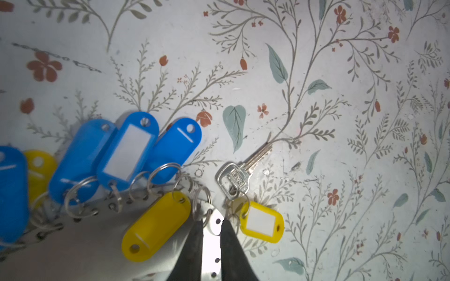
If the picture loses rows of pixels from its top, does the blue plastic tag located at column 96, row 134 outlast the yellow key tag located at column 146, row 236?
No
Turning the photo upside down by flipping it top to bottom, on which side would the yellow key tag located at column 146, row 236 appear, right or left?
Left
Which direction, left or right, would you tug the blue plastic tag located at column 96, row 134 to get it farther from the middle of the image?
Left
